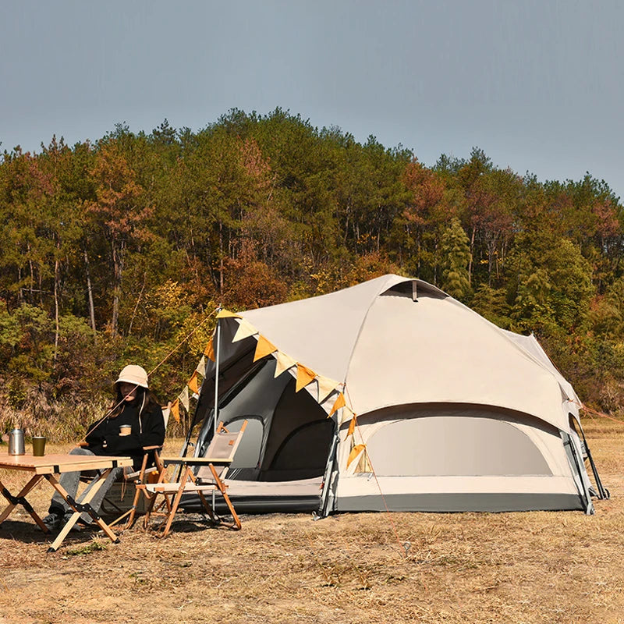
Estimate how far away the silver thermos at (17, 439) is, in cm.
662.1
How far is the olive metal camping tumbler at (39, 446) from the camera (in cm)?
649.2
